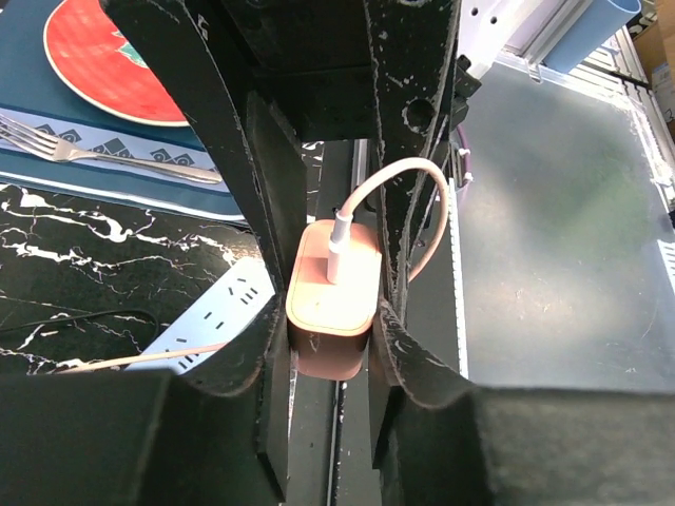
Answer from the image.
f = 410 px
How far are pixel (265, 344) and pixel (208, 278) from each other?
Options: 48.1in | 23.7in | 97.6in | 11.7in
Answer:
11.7in
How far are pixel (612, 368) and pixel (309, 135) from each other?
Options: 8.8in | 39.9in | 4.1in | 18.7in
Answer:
18.7in
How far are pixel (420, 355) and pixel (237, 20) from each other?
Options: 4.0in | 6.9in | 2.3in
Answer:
4.0in
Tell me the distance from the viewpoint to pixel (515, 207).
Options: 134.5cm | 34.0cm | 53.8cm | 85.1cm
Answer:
53.8cm
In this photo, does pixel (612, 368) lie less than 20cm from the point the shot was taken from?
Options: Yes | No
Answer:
No
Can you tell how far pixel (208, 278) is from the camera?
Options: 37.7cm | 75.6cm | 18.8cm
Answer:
37.7cm
